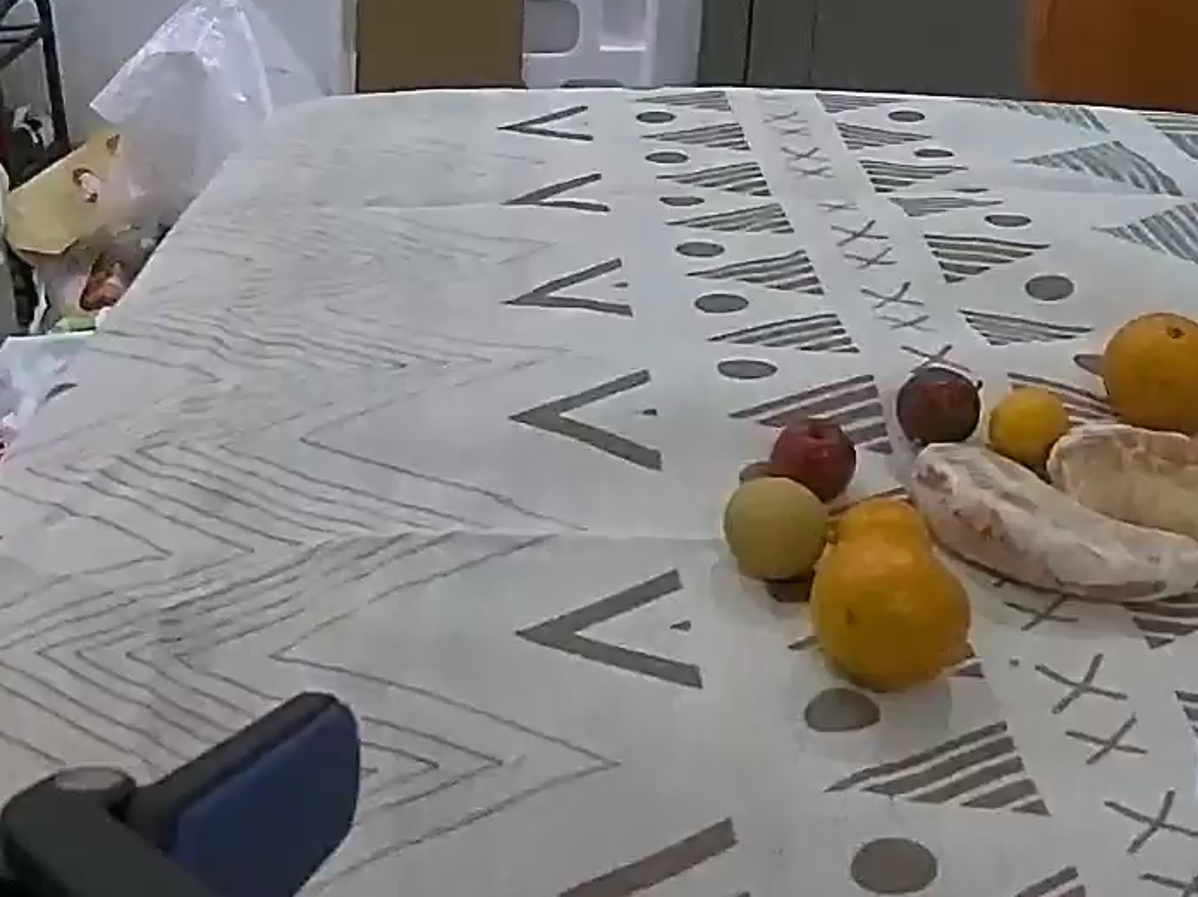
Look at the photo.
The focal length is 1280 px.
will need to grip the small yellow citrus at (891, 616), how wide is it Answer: 0.035 m
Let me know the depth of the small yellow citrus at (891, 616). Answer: 0.290 m
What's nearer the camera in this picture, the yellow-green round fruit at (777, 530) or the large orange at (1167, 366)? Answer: the yellow-green round fruit
